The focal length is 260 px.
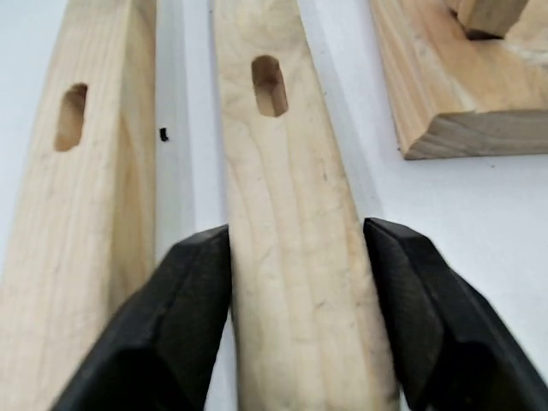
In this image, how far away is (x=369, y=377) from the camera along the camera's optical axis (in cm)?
6.6

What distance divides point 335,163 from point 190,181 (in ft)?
0.22

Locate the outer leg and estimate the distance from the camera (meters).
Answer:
(81, 223), 0.084 meters

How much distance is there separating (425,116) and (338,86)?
0.166 feet

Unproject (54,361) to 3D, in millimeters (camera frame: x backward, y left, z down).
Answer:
(-71, 64, 39)

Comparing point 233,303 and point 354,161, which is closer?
point 233,303

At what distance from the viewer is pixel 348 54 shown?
0.14 meters

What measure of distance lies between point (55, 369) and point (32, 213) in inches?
2.05

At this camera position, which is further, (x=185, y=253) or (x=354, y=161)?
(x=354, y=161)

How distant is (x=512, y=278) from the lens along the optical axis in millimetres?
93

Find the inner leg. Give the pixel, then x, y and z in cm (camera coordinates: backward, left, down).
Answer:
(287, 163), at (-9.1, -0.1, -2.0)

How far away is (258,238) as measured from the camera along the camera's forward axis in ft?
0.27

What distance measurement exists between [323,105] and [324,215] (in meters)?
0.04

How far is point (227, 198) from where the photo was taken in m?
0.09

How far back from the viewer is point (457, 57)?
9.5 centimetres

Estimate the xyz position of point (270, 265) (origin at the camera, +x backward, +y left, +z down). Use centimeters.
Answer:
(-8.0, 0.5, 1.4)

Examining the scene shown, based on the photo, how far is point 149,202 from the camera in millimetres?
109

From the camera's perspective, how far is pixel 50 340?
73 millimetres

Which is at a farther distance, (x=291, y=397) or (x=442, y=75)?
(x=442, y=75)
